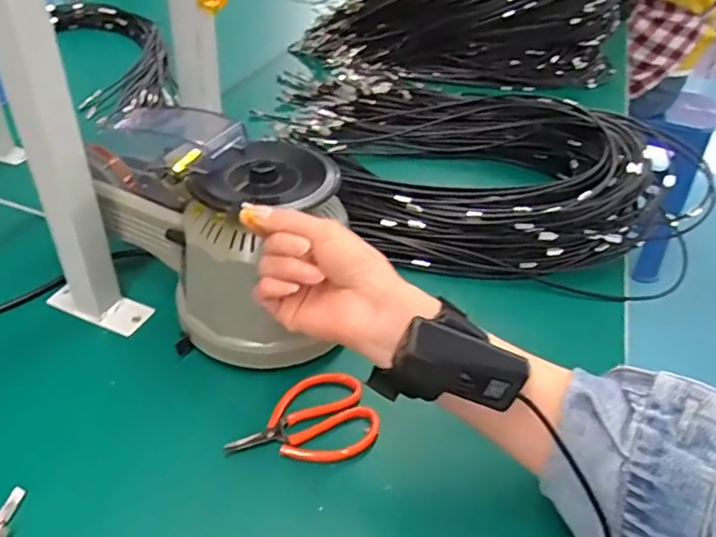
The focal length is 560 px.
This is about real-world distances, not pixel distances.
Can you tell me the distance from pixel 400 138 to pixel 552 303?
0.348m

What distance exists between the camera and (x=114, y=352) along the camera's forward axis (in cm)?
46.9

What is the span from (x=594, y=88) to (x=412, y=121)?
0.421m

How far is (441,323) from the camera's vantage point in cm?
31.5

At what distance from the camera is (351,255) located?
349 mm

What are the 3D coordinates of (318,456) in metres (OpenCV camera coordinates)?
(-0.030, 0.136, 0.403)

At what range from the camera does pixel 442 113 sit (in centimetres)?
83.9

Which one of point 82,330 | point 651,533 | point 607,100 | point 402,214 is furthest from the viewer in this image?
point 607,100

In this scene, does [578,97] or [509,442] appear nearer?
[509,442]

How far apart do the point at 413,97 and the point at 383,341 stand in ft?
1.960

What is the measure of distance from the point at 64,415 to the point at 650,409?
0.399m

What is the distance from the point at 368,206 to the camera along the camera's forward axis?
60.9cm

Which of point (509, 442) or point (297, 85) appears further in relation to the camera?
point (297, 85)

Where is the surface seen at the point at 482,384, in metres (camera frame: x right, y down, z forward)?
(0.065, 0.061, 0.303)

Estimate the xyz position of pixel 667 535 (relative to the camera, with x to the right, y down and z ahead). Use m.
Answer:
(0.166, 0.145, 0.318)

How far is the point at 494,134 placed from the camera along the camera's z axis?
31.19 inches

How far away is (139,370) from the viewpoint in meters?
0.455

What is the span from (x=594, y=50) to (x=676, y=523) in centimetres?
99.7

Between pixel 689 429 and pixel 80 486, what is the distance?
1.256ft

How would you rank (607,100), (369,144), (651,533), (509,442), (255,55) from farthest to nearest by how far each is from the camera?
(255,55) > (607,100) > (369,144) > (509,442) > (651,533)

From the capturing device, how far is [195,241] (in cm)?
42.7

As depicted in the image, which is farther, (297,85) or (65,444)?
(297,85)

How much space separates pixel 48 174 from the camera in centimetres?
40.5
